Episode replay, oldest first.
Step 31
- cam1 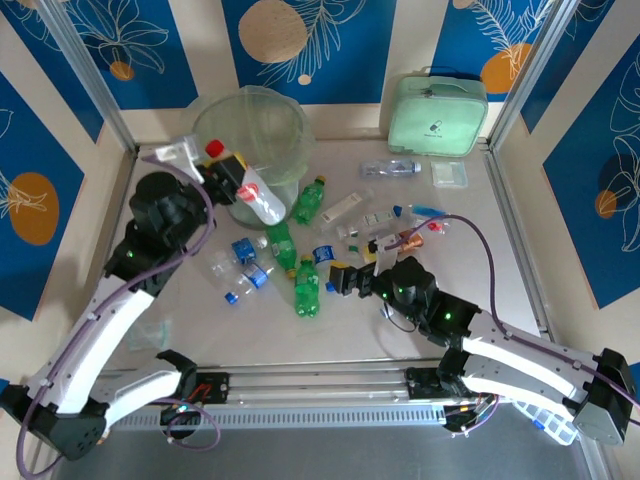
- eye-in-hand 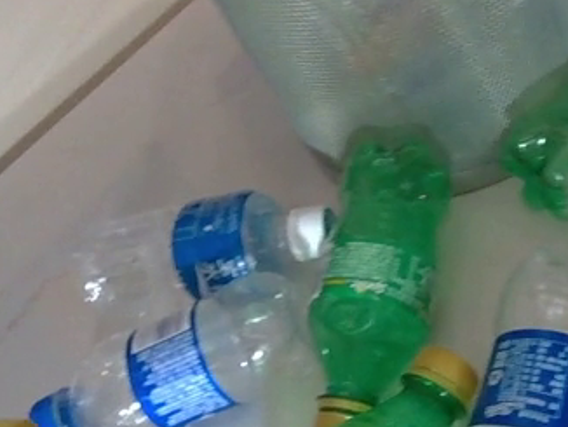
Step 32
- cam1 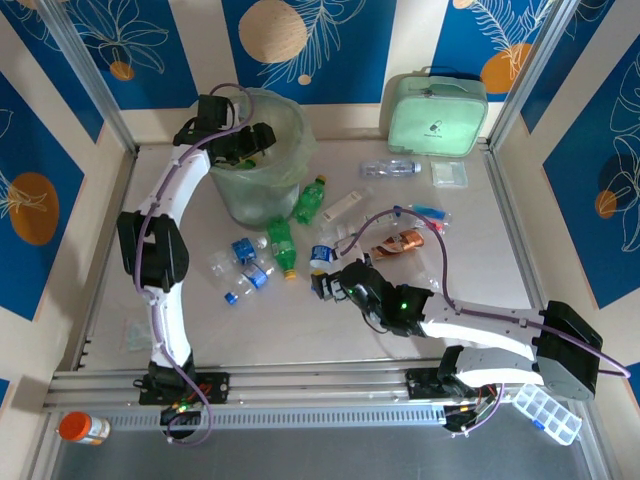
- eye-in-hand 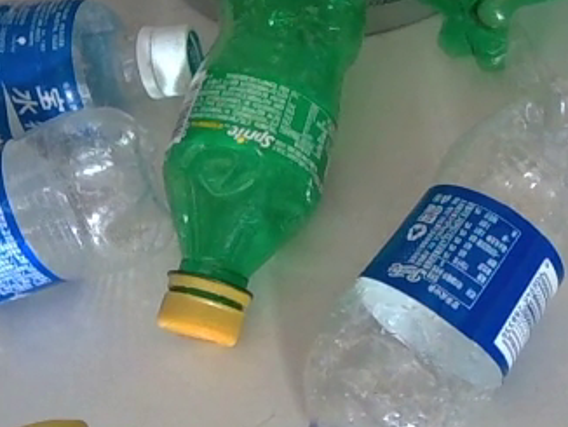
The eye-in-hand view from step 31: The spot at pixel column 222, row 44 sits 71 centimetres from the camera.
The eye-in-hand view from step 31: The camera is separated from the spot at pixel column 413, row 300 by 32 centimetres.
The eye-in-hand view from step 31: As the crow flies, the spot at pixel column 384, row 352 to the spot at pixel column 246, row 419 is 9 centimetres.
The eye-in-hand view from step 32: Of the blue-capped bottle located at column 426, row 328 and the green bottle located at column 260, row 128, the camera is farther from the green bottle.
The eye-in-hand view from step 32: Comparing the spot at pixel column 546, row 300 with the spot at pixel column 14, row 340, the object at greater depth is the spot at pixel column 14, row 340.
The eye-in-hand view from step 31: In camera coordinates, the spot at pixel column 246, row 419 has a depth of 37 centimetres.
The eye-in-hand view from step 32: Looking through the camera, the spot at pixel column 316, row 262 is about 28 centimetres away.
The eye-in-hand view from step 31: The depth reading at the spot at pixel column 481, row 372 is 32 centimetres.
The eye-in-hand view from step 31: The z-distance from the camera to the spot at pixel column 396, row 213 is 34 centimetres.
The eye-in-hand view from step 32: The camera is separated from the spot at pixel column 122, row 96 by 30 centimetres.
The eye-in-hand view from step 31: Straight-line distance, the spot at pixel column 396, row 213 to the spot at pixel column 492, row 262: 7 centimetres.
